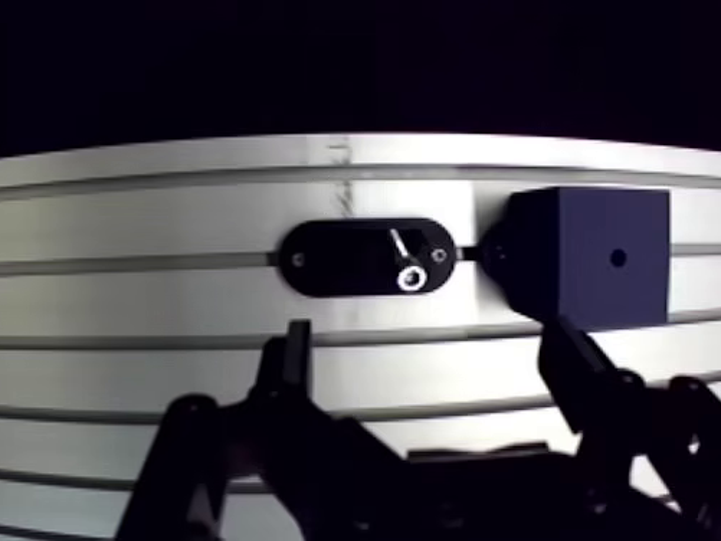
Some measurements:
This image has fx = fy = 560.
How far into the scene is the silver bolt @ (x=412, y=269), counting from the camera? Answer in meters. 0.321 meters
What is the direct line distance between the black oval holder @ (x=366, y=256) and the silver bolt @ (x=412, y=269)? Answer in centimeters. 2.8 centimeters
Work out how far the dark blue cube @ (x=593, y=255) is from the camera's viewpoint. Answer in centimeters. 27.3 centimeters
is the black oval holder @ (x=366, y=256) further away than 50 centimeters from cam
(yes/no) no
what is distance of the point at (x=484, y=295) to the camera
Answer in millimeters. 341 millimeters
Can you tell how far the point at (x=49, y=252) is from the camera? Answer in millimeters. 311 millimeters
